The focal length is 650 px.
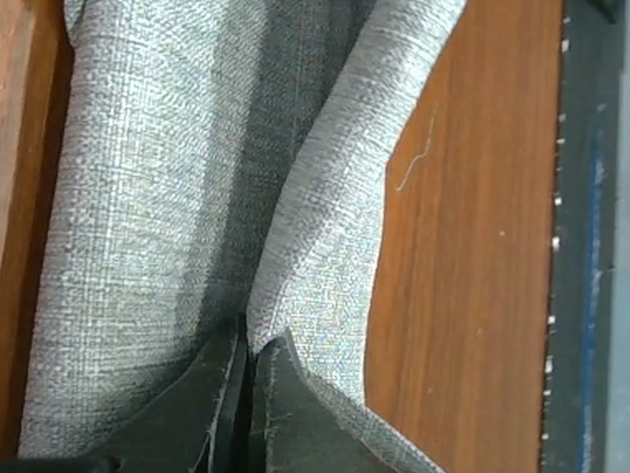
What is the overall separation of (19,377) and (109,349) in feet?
0.057

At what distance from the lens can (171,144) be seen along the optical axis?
0.415ft

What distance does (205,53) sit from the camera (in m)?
0.136

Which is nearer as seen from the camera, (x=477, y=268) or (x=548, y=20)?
(x=477, y=268)

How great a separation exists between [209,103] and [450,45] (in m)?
0.147

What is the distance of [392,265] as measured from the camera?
0.716 ft

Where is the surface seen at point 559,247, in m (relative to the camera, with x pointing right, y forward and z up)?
(0.134, 0.360, -0.006)

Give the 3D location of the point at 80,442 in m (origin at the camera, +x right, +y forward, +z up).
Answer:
(-0.040, 0.109, -0.035)

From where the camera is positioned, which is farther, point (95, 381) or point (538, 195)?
point (538, 195)

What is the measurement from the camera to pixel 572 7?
0.383 meters

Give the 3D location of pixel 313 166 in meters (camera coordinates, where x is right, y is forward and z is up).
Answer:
(0.000, 0.129, 0.014)

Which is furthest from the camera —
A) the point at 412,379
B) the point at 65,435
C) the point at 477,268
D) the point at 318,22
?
the point at 477,268

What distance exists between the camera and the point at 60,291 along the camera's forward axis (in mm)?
110

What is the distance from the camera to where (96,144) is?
11.5 cm

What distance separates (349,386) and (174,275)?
0.064 m

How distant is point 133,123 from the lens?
119 millimetres

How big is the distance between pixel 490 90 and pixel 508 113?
0.024 m

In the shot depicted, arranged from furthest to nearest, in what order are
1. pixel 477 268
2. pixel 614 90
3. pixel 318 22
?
pixel 614 90 → pixel 477 268 → pixel 318 22

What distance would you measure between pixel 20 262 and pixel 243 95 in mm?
62

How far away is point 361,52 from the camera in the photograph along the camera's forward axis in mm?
130

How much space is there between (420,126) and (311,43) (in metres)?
0.080

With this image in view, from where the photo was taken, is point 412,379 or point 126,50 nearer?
point 126,50

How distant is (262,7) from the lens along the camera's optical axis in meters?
0.152
